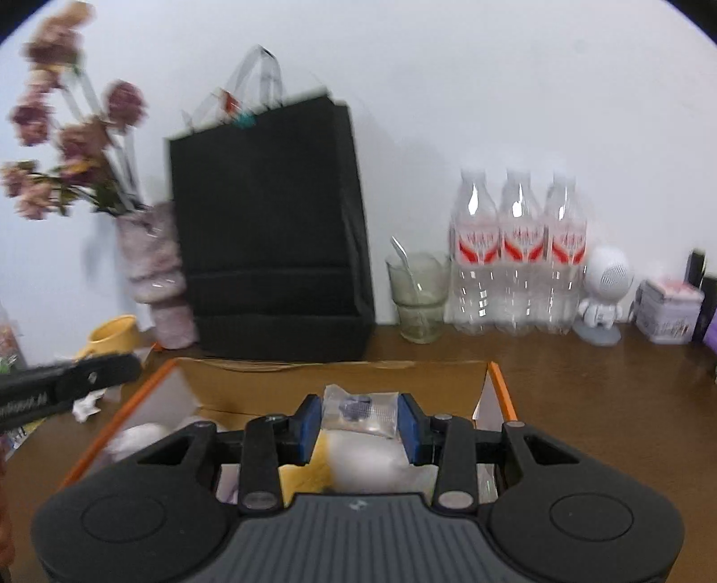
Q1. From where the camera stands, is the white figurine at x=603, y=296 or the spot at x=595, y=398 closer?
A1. The spot at x=595, y=398

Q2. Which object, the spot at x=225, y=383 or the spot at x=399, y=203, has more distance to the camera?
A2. The spot at x=399, y=203

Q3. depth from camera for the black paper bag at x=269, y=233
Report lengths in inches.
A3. 14.9 in

